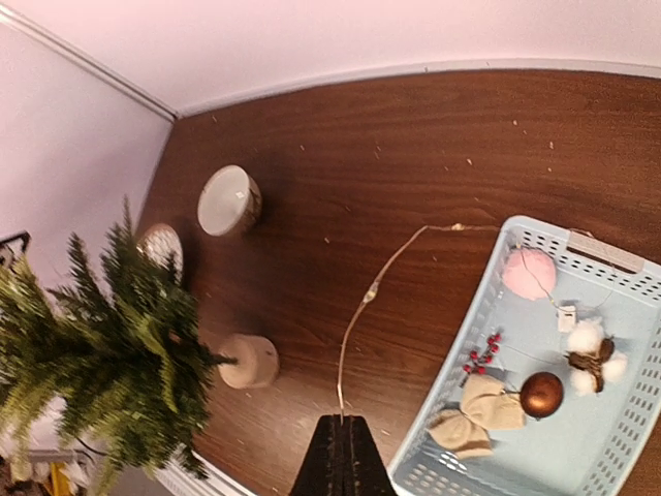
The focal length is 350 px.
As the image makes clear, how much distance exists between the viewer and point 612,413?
0.853ft

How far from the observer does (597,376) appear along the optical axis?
0.268 meters

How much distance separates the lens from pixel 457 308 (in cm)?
38.7

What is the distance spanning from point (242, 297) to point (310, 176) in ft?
0.734

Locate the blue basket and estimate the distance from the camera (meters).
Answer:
(621,413), 0.253 meters

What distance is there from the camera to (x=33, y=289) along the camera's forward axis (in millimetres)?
204

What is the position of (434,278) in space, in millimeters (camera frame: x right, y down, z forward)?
(119, 40, 410)

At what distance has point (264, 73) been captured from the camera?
0.653m

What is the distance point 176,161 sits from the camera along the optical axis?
0.783m

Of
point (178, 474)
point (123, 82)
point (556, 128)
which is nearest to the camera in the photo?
point (556, 128)

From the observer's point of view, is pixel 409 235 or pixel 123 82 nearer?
pixel 409 235

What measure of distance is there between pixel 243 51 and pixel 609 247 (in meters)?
0.658

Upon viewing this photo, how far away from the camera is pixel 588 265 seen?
0.952 feet

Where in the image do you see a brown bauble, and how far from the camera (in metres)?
(541, 394), 0.278 metres

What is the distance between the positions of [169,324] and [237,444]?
1.044ft

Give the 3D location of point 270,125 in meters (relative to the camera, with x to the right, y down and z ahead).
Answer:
(-0.125, -0.230, 0.638)

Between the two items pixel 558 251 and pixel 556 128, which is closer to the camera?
pixel 558 251

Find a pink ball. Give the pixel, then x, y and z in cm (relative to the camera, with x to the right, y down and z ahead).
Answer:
(529,273), at (19.7, 2.8, 31.9)

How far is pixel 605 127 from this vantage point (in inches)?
13.38

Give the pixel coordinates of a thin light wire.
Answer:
(370,295)

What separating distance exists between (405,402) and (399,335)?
3.27 inches
